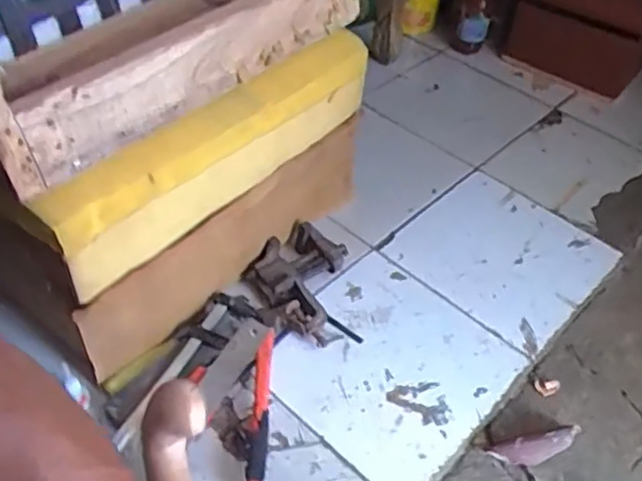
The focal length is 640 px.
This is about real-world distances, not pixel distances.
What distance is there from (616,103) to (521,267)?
22.12 inches

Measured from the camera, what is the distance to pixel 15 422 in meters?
0.347

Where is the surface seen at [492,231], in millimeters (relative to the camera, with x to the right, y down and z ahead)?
(282, -14, 1057)

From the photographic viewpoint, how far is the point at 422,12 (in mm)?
1456

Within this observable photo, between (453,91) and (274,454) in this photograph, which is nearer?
(274,454)

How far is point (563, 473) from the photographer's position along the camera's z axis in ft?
2.597

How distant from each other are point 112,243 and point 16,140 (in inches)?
6.40

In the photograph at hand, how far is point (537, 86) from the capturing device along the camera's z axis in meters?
1.364

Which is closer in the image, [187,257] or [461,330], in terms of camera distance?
[187,257]

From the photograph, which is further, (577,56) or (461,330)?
(577,56)

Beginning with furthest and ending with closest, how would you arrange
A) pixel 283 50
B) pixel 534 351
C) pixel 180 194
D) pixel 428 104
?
pixel 428 104, pixel 534 351, pixel 283 50, pixel 180 194

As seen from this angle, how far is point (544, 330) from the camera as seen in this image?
36.72 inches

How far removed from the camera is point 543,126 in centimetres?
127.9

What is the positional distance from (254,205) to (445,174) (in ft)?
1.979

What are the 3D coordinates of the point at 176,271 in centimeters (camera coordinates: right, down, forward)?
(-17.8, 3.8, 79.6)

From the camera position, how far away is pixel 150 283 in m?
0.767

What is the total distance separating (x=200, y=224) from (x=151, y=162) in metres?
0.130

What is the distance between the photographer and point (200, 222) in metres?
0.783

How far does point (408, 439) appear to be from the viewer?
79.8 cm

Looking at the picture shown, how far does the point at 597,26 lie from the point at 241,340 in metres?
1.076

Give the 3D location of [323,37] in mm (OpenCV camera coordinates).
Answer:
(3, -263, 833)

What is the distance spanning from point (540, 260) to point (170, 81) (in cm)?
65.5

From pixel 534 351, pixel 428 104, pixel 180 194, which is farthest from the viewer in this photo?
pixel 428 104
